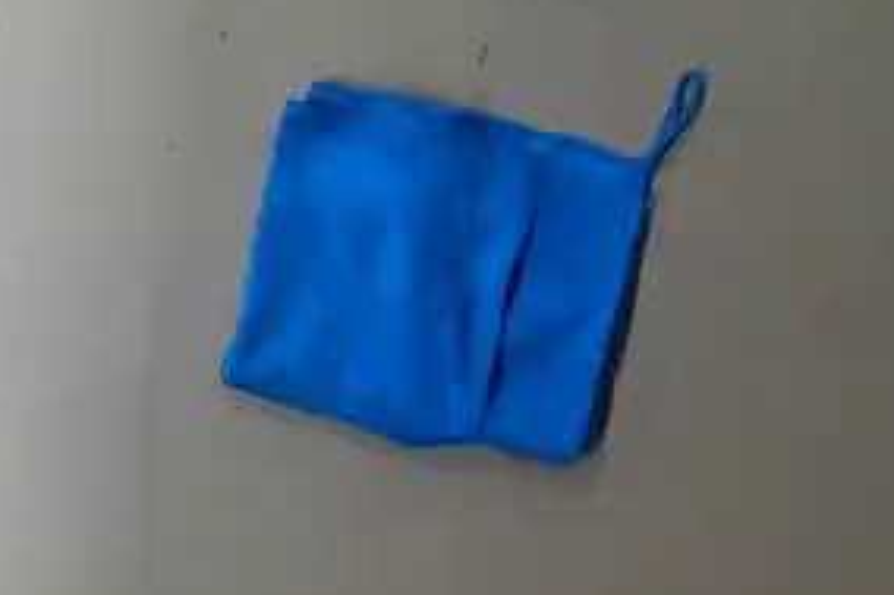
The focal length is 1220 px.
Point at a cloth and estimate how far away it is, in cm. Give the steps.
Location: (445, 250)
Edges: (266, 191), (634, 277)
Apparent span = sqrt((634 - 266)^2 + (277 - 191)^2) = 378 px
Real span: about 16.9 cm
Depth = focal length * real span / apparent span = 1220 * 16.9 / 378 = 54.5 cm
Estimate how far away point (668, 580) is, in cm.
57.1
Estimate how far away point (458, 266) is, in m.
0.547
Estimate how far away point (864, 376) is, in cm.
55.5
